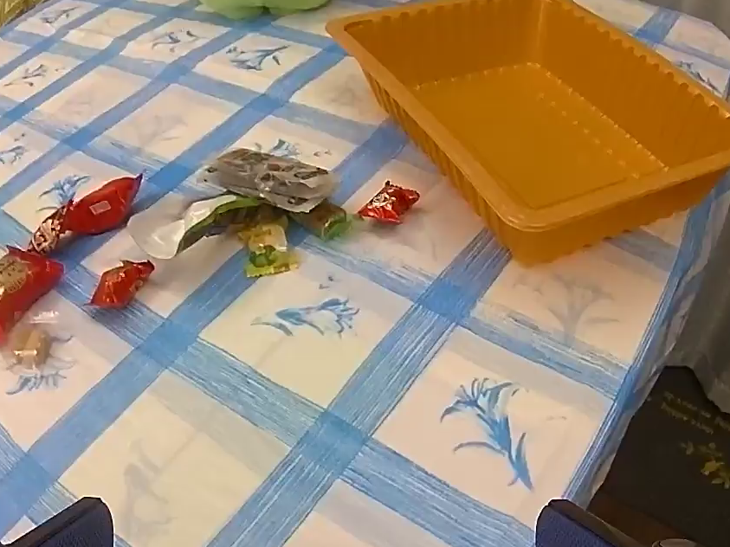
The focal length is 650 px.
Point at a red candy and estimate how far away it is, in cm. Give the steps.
Position in the image: (117, 287)
Opposite edges: (100, 306), (137, 261)
Span in the image = √((137 - 100)² + (306 - 261)²) = 58 px
Actual span ≈ 3.5 cm
Depth = focal length × actual span / span in the image = 650 × 3.5 / 58 = 39.2 cm
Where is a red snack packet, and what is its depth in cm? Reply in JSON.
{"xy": [2, 295], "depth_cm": 36.1}
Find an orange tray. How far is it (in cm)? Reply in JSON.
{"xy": [565, 127], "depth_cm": 44.9}
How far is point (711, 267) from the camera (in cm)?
92.3
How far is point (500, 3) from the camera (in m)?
0.473
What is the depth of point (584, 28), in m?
0.445
